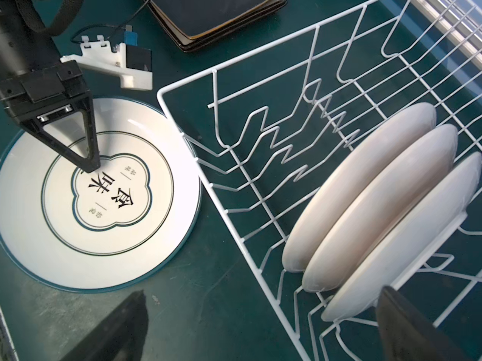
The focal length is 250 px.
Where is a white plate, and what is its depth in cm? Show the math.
Position in the image: (407, 125)
Endpoints: (282, 260), (426, 103)
Apparent size = √((426 - 282)² + (260 - 103)²) = 213 px
Actual size ≈ 16.7 cm
Depth = focal length · actual size / apparent size = 250 · 16.7 / 213 = 19.6 cm
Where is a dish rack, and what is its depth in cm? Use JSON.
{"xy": [273, 114], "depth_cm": 38.1}
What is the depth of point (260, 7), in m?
0.42
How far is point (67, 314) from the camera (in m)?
0.27
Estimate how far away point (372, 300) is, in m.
0.20
